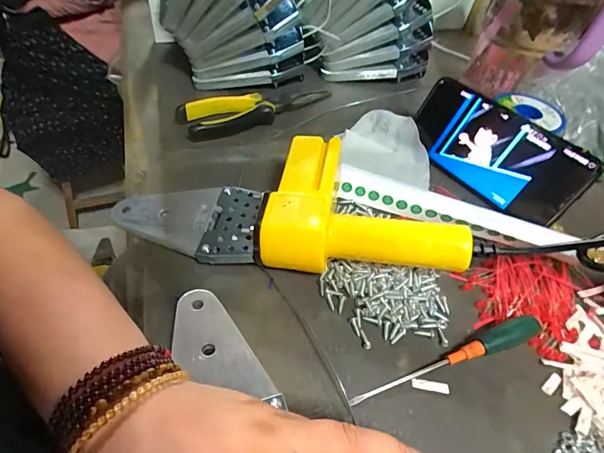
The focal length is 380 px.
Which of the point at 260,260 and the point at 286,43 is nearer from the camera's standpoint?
the point at 260,260

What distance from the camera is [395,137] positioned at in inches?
17.06

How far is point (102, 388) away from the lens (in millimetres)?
168

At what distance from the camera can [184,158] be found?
1.237 ft

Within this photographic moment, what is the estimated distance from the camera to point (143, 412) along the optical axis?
0.169 m

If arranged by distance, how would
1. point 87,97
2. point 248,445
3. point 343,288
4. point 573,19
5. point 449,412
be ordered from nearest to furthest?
point 248,445 → point 449,412 → point 343,288 → point 573,19 → point 87,97

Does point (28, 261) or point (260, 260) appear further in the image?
point (260, 260)

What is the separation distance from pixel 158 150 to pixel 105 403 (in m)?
0.272

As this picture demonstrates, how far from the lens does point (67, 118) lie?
0.871 meters

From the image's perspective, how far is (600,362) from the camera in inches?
11.25

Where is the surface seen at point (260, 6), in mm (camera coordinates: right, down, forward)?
(-45, -234, 406)

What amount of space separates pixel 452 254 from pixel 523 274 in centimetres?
9.7

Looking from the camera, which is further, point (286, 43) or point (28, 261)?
point (286, 43)

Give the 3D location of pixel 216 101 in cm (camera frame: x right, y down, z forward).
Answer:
(-9.4, -13.6, 41.1)

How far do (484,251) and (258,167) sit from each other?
0.728 feet

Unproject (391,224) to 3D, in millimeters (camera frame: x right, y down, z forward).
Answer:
(63, -2, 280)

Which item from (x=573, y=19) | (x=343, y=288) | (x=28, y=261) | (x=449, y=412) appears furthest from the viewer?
(x=573, y=19)

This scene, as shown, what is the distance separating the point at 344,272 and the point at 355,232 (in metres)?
0.044

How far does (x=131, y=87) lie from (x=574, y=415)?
1.681 feet

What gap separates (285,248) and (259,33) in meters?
0.279

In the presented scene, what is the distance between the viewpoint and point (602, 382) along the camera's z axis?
277 mm

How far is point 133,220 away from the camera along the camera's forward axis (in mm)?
310

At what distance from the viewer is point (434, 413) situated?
0.254 m
